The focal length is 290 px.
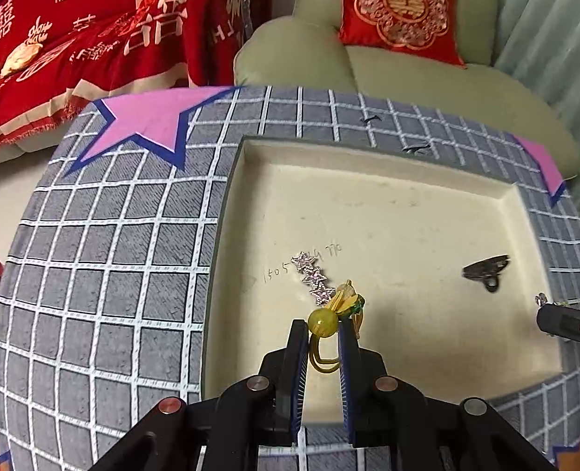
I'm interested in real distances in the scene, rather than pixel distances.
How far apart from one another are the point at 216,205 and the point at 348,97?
222mm

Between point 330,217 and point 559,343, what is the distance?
9.56 inches

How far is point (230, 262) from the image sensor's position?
202 mm

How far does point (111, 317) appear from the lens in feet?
0.60

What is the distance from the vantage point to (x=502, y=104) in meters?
0.58

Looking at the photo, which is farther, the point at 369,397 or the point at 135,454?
the point at 369,397

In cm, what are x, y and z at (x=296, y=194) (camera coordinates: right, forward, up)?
(0.5, 24.1, 3.5)

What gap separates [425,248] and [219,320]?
17.3 cm

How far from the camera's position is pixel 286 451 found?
147 millimetres

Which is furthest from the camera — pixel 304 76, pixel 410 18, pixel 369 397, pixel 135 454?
pixel 410 18

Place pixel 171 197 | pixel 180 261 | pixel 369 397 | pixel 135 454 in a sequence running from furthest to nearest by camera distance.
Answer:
pixel 171 197 > pixel 180 261 > pixel 369 397 > pixel 135 454

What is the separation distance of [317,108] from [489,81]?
2.546ft

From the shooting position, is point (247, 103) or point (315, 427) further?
point (247, 103)

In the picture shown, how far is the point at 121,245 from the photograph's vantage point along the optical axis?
212 mm

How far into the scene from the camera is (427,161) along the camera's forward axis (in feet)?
0.78

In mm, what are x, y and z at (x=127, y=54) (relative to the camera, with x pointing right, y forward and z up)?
(-433, 547, 470)

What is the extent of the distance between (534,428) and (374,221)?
25.4cm

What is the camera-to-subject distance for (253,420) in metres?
0.06

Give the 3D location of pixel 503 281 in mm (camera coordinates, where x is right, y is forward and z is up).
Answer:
(200, 214, -41)

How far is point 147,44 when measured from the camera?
0.54 meters

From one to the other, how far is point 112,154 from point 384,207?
0.933ft

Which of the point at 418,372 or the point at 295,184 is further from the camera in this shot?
the point at 295,184

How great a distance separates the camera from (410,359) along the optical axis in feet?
0.58
